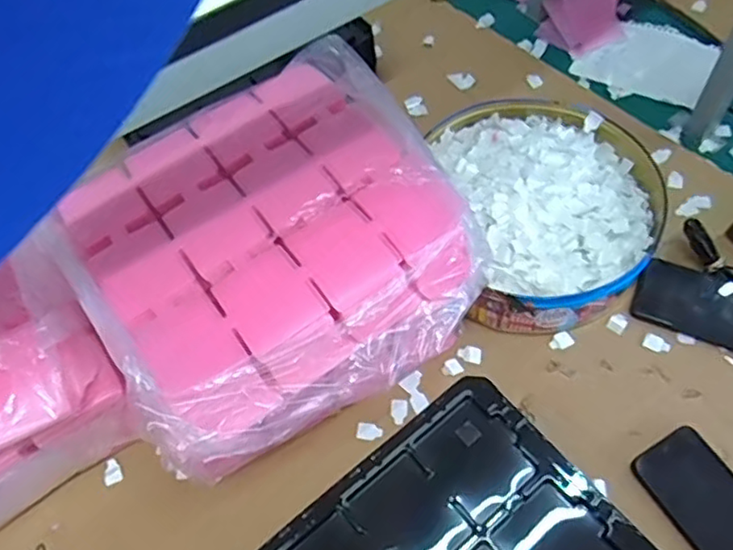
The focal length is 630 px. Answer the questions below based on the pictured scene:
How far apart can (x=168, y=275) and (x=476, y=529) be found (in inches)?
14.42

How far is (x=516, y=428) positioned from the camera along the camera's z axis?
23.47 inches

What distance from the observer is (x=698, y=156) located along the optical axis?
836 millimetres

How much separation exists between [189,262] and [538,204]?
406 mm

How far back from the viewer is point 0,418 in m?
0.542

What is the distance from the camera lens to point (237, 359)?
0.544m

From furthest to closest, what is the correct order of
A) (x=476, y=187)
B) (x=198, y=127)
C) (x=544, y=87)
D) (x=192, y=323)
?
(x=544, y=87), (x=476, y=187), (x=198, y=127), (x=192, y=323)

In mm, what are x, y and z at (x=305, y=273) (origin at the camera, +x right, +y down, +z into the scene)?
(-57, -1, 578)

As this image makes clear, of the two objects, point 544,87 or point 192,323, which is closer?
point 192,323

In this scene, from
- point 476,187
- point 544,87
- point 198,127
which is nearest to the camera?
point 198,127

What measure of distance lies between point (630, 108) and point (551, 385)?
44.4 centimetres

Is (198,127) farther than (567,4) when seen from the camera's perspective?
No

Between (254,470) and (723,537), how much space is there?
18.72 inches

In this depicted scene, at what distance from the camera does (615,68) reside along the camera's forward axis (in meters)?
0.921

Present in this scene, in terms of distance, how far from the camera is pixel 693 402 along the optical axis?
67.0 centimetres

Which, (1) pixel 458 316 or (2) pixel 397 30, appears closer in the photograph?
(1) pixel 458 316

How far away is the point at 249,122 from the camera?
0.682 metres

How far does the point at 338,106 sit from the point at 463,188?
19.3 cm

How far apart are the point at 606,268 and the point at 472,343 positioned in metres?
0.177

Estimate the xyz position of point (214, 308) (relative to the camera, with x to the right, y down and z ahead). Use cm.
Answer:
(-13.8, 3.1, 57.3)

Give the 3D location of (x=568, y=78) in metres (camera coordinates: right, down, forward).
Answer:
(0.300, -0.291, 0.925)

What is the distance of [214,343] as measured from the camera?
554mm

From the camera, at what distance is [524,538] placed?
55.9 cm
